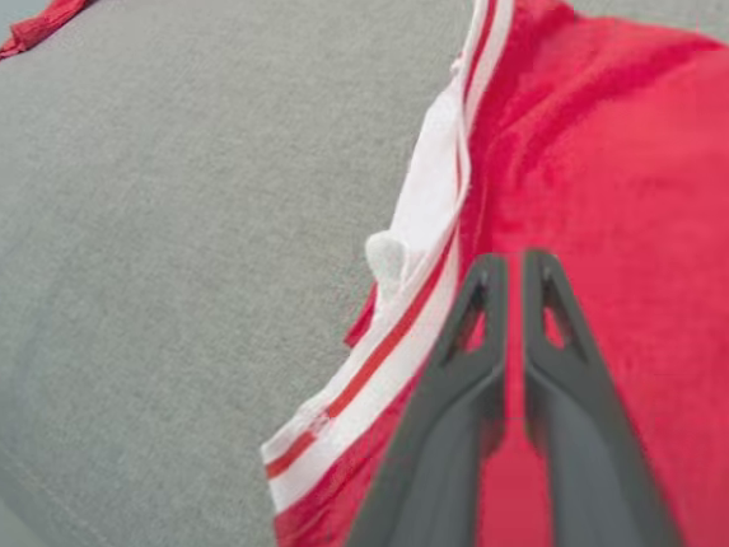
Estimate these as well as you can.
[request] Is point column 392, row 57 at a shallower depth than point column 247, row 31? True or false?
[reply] true
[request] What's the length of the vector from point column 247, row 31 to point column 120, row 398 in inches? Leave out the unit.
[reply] 8.7
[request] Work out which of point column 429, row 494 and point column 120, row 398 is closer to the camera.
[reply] point column 429, row 494
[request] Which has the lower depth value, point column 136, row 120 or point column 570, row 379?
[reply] point column 570, row 379
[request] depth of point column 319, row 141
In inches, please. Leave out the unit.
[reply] 11.2
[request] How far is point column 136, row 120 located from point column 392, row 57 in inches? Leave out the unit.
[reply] 6.2
